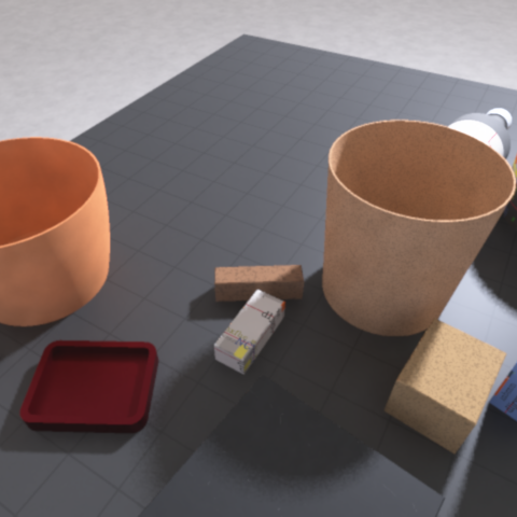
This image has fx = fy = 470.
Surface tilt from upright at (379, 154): 4°
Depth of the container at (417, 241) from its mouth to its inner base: 124 millimetres
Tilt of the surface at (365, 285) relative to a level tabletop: 86°
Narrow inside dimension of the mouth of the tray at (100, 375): 56 millimetres
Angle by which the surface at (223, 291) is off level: 90°
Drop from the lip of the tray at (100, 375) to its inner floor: 8 millimetres
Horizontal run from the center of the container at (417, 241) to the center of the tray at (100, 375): 250 millimetres
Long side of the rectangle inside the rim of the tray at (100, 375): 75 millimetres
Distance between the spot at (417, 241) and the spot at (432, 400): 98 millimetres
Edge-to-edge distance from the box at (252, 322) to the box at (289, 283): 5 millimetres
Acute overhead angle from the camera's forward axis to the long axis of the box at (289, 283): 86°
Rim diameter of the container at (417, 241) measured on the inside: 120 millimetres
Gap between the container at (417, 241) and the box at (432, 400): 12 millimetres
